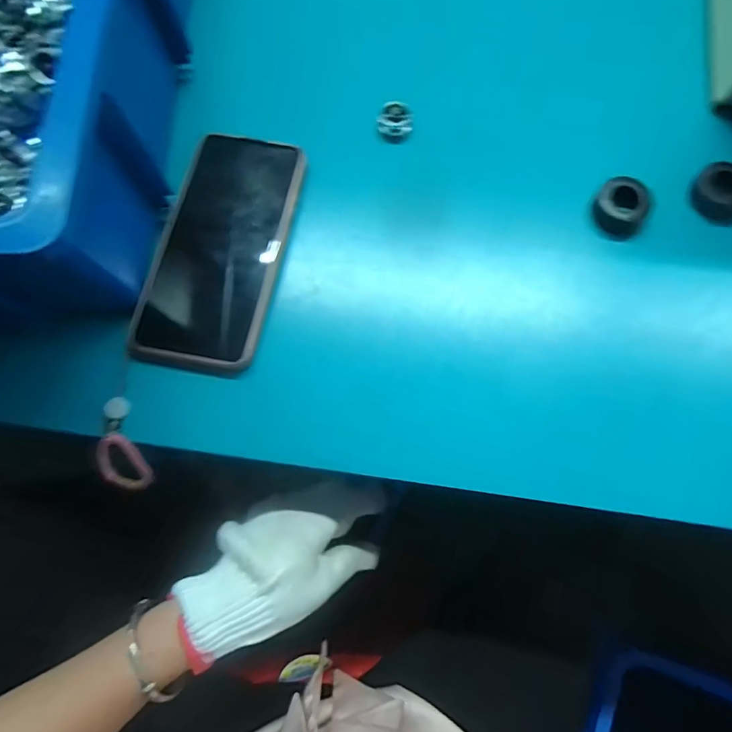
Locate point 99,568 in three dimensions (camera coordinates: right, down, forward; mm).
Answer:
(-452, 346, 829)

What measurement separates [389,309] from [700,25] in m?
0.356

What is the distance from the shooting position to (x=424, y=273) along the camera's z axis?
0.321 meters

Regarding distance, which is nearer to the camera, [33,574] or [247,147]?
[247,147]

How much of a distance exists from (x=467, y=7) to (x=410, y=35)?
63mm

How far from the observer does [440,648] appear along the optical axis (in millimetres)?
476

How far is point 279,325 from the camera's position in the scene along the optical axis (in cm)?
31.3

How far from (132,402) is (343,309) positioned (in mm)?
148

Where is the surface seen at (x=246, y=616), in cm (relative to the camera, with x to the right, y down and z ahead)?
(-7.4, 15.8, 30.0)

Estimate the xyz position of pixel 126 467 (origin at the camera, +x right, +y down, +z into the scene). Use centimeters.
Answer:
(-15.1, 6.5, 30.8)

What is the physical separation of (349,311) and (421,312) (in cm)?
4.9

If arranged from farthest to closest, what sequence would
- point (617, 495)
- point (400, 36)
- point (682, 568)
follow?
point (682, 568), point (400, 36), point (617, 495)

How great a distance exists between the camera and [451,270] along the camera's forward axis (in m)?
0.321

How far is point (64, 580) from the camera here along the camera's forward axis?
795mm

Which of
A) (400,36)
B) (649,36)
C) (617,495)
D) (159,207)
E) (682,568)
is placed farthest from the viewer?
(682,568)

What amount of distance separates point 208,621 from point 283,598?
46 mm

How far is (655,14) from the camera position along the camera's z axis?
1.248ft

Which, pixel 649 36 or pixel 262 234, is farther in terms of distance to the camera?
pixel 649 36

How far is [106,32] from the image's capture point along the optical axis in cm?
26.2

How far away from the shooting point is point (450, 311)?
315 mm

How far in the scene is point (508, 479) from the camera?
0.317 meters

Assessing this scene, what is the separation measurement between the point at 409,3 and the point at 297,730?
0.615 m
